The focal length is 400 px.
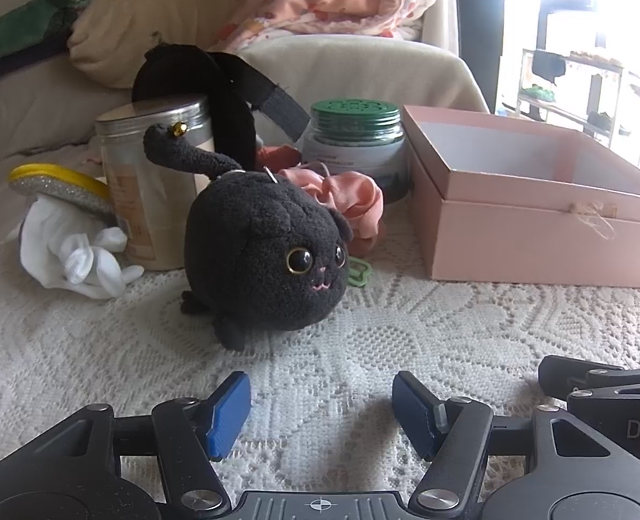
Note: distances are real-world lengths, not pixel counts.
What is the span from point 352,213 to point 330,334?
0.210 feet

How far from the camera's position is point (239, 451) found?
138 mm

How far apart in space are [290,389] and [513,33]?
367.7cm

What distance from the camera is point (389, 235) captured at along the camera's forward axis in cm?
27.5

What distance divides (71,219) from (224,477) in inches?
8.20

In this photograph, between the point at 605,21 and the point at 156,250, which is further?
the point at 605,21

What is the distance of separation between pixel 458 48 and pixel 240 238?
0.734 m

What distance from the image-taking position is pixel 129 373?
0.556ft

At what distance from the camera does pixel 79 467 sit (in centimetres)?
5.9

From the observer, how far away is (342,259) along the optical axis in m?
0.173

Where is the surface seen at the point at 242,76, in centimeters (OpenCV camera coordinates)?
(-4.4, -10.5, 20.9)

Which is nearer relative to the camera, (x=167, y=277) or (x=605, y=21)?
(x=167, y=277)

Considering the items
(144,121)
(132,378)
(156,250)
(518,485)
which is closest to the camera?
(518,485)

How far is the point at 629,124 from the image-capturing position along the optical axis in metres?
1.570

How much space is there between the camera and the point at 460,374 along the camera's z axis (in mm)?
168

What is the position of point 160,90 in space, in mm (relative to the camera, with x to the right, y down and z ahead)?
(-106, -115, 237)

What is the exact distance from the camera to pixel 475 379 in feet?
0.544

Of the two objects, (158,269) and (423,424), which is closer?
(423,424)

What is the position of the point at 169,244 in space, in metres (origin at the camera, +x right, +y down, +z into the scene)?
(-0.091, -0.010, 0.231)

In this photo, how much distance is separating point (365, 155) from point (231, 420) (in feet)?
0.647

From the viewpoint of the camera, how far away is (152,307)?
0.211m

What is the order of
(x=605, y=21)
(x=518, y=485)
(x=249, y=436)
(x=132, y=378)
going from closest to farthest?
1. (x=518, y=485)
2. (x=249, y=436)
3. (x=132, y=378)
4. (x=605, y=21)

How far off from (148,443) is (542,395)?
0.160 meters
